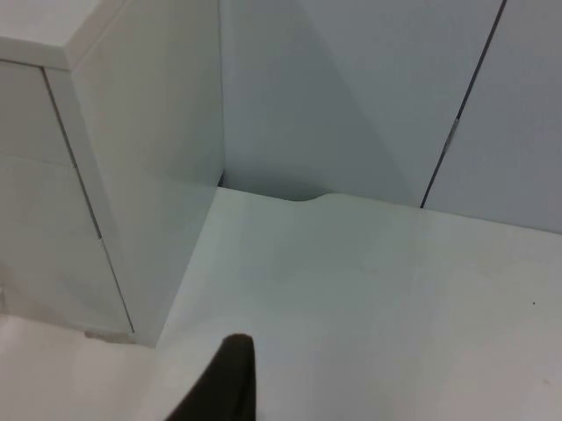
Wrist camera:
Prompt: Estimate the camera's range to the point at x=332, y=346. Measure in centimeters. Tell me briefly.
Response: Estimated at 55.3 centimetres.

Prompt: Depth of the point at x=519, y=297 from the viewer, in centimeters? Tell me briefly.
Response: Looks like 60.7 centimetres.

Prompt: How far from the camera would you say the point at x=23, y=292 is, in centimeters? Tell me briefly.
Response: 50.8 centimetres.

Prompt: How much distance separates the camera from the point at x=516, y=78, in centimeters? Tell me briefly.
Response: Around 52.2 centimetres.

